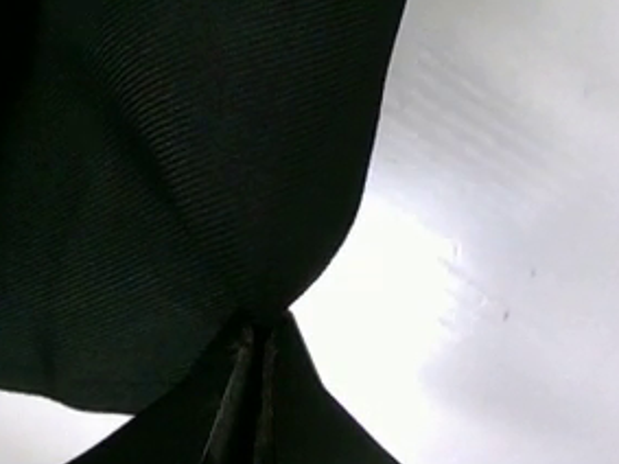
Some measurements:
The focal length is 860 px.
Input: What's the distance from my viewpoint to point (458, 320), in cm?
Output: Approximately 28.7cm
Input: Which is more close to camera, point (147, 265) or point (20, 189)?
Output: Point (147, 265)
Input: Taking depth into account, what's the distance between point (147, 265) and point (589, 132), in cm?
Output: Approximately 15.8cm
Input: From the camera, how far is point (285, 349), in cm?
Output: Approximately 12.1cm
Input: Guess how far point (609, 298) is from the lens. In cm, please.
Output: Approximately 28.6cm
